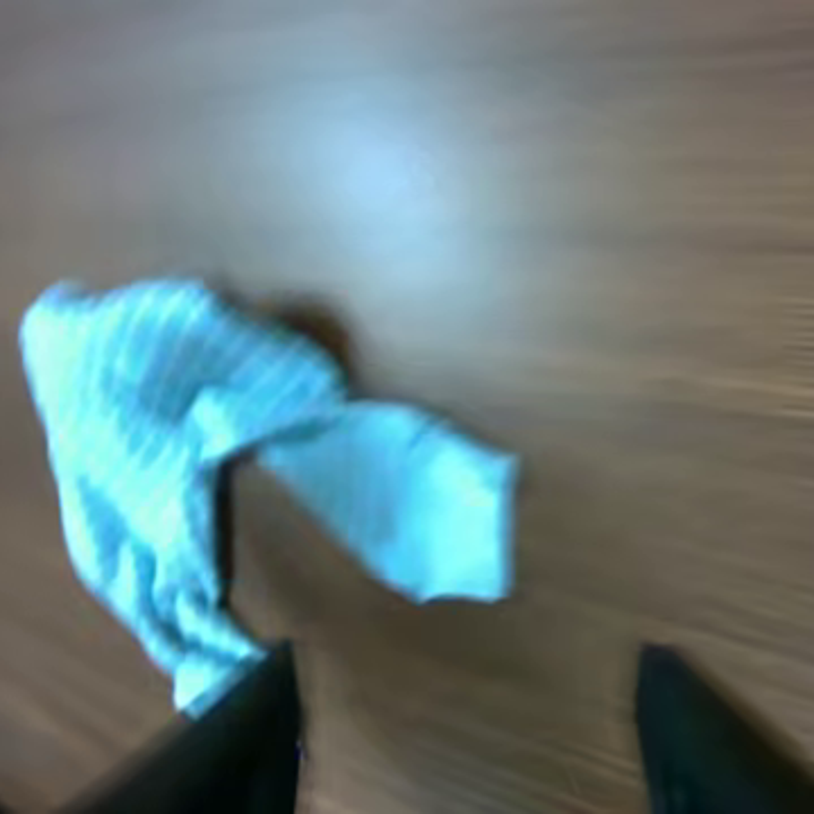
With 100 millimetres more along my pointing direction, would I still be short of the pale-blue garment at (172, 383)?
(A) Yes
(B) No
(A) Yes
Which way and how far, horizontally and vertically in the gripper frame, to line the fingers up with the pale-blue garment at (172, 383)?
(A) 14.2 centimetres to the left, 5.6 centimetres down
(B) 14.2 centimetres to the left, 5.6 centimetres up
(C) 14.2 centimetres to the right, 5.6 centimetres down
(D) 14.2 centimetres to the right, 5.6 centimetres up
(A) 14.2 centimetres to the left, 5.6 centimetres down
